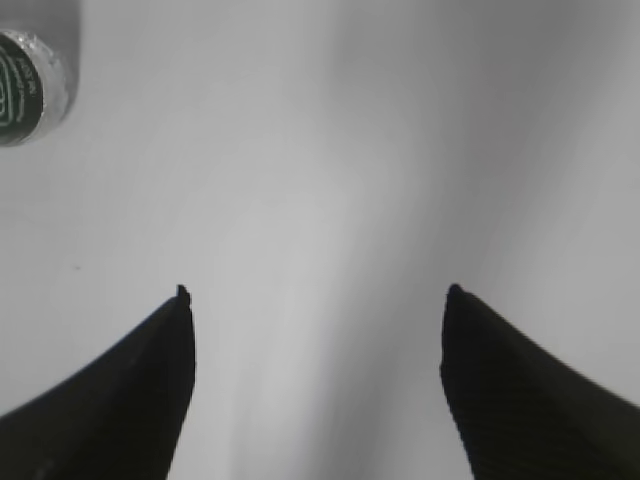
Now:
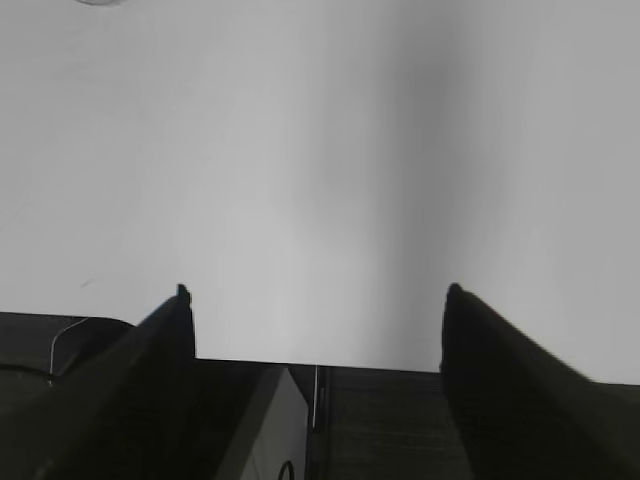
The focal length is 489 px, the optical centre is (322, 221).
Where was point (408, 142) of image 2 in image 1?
[371, 322]
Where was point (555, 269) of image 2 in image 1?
hidden
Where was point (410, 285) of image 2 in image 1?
[358, 457]
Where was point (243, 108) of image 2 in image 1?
[189, 261]
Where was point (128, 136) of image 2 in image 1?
[63, 272]
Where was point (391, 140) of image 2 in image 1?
[352, 317]
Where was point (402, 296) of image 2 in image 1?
[349, 465]
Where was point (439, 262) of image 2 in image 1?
[391, 442]
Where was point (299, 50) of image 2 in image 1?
[255, 207]
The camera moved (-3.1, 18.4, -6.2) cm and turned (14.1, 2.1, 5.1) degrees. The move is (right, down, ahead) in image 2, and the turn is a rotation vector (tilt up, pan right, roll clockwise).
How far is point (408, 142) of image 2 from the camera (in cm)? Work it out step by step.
Match in image 1: (371, 322)
Lens distortion: small
Without the rotation = (371, 322) rotated by (-14.1, -2.1, -5.1) degrees = (371, 452)
Disparity in y = 452 - 142 = 310 px
Pixels from centre = 452 - 221 = 231 px
Depth = (focal length × move down - pixels from centre × move ahead) / disparity = (489 × 18.4 - 231 × (-6.2)) / 310 = (8997.6 - (-1432.2)) / 310 = 10429.8 / 310 = 33.6 cm
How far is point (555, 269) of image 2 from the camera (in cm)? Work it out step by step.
Match in image 1: hidden, so can't triangulate
Estimated depth ≈ 33.4 cm
